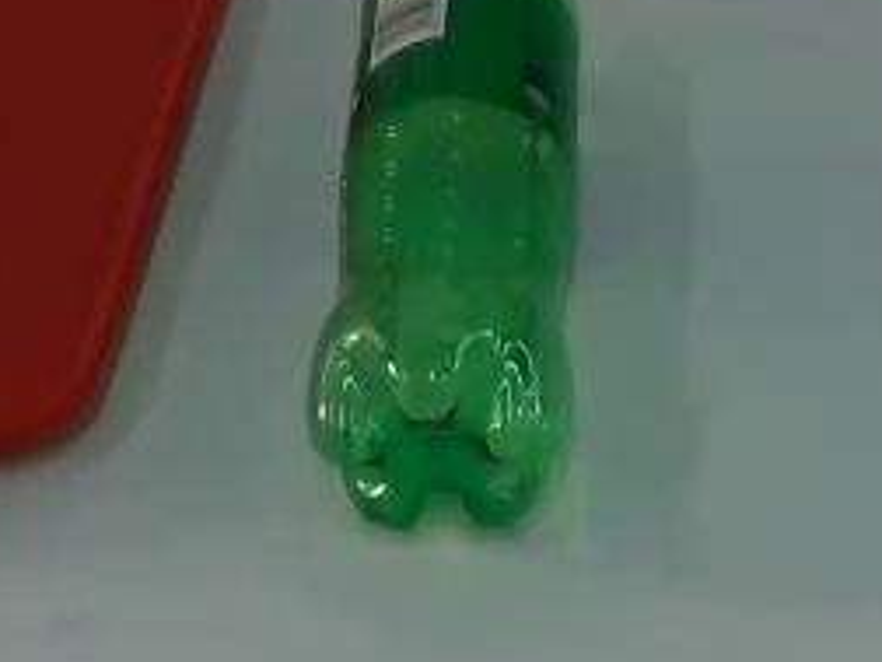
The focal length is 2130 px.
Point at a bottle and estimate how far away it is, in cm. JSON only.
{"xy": [442, 376], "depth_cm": 47.9}
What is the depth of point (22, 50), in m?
0.638
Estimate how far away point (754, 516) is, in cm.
50.8
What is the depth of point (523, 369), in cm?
48.7
